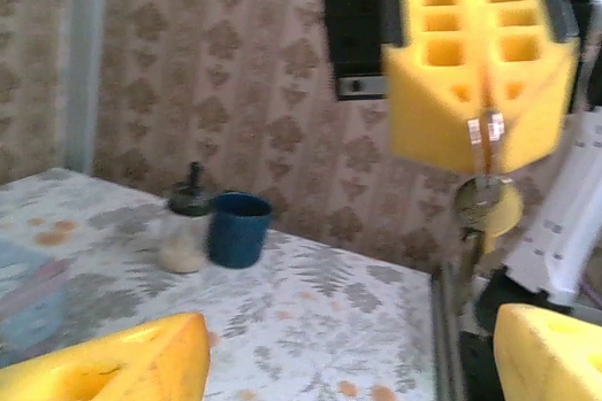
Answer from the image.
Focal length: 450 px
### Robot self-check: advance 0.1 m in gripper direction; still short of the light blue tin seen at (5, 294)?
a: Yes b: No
a

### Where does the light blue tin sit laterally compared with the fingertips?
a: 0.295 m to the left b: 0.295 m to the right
a

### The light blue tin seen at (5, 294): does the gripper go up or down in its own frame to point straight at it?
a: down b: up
a

